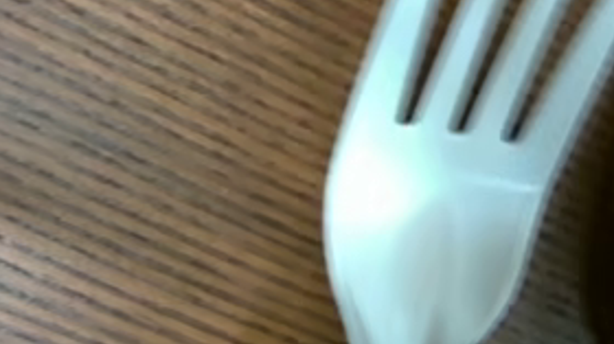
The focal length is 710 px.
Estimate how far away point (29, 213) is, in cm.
9.0
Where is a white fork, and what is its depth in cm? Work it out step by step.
Pixel: (439, 182)
Endpoints: (339, 137), (535, 229)
Size in the image = sqrt((535 - 339)^2 + (229 - 137)^2) = 217 px
Actual size: about 2.6 cm
Depth = focal length * actual size / size in the image = 710 * 2.6 / 217 = 8.5 cm
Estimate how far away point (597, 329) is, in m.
0.099
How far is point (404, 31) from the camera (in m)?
0.083
